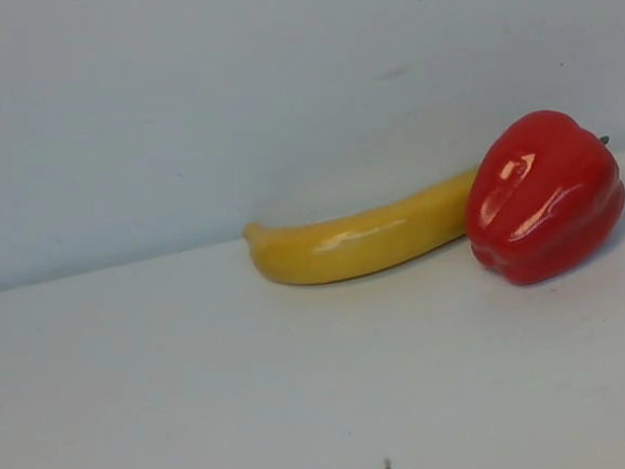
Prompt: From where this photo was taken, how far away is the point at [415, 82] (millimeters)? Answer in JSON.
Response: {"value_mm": 602}

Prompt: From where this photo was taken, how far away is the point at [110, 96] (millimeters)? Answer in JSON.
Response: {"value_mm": 596}

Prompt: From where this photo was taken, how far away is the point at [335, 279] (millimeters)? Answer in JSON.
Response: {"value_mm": 581}

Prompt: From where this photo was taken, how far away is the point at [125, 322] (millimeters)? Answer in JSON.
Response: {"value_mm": 605}

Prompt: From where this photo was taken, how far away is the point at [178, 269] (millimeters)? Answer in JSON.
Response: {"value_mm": 639}

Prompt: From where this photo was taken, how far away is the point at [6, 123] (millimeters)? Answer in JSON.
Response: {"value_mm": 603}

